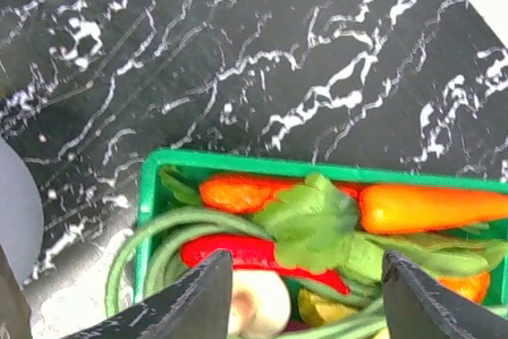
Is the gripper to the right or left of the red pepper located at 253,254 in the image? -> right
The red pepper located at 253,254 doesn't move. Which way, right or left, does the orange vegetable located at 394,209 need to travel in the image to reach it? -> left
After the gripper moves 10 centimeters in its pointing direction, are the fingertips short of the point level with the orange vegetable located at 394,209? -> yes
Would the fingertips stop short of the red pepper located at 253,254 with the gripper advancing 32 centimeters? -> no
